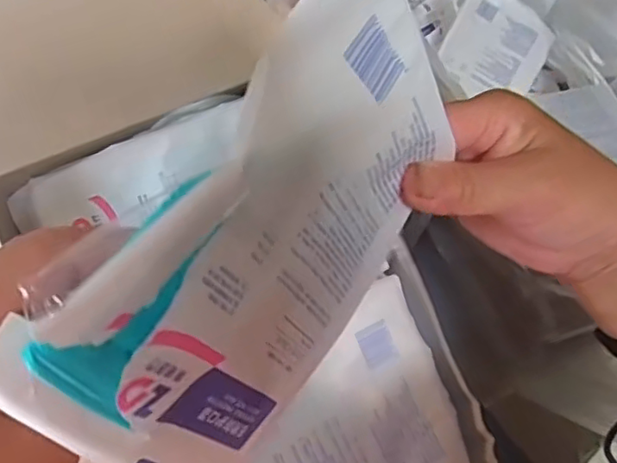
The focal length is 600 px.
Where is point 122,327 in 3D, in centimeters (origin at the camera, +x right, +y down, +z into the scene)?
(-4.9, 2.5, 15.8)

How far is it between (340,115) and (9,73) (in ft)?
0.654

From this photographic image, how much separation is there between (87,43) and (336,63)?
190 mm

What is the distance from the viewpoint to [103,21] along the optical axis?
319 millimetres

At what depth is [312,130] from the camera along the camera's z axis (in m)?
0.186

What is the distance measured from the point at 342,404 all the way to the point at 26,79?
0.789ft

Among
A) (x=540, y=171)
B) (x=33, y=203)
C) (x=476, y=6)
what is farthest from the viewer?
(x=476, y=6)

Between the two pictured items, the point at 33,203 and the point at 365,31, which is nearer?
the point at 365,31

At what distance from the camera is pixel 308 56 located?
17.7 cm

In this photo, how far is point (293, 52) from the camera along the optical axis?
17.2cm

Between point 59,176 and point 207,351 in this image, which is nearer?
point 207,351

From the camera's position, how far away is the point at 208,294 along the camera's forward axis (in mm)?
175

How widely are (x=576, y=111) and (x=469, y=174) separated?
0.533 m

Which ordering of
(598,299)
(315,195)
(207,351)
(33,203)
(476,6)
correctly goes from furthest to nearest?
(476,6) → (33,203) → (598,299) → (315,195) → (207,351)

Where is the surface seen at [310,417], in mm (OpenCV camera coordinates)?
(1, 99, 328)

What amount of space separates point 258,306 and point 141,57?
0.191 meters

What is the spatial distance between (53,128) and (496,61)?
23.98 inches

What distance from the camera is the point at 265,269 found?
0.193m

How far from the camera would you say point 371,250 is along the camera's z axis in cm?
25.2

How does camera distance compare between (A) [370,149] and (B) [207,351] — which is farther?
(A) [370,149]

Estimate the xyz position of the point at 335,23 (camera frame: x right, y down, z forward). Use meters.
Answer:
(0.008, -0.064, 0.181)

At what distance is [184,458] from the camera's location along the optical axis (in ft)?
0.686

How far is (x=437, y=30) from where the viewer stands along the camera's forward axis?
2.594 ft
